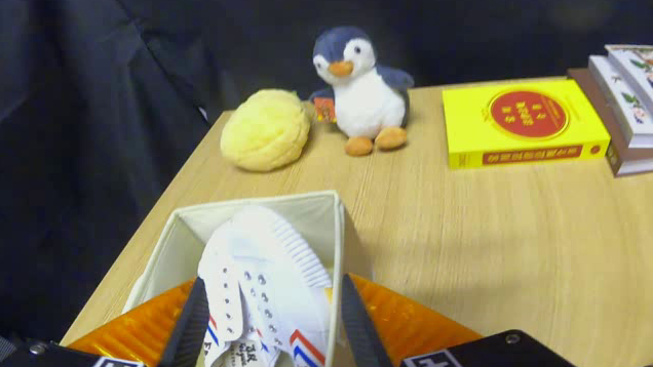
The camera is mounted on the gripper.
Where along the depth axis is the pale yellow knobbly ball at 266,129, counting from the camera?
54.6 cm

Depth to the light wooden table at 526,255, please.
35.4 cm

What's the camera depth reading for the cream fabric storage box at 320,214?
31.8 cm

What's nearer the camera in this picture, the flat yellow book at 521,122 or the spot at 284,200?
the spot at 284,200

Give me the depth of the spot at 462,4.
56.0 cm

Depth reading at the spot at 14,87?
60.3 cm

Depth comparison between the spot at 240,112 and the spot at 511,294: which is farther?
the spot at 240,112

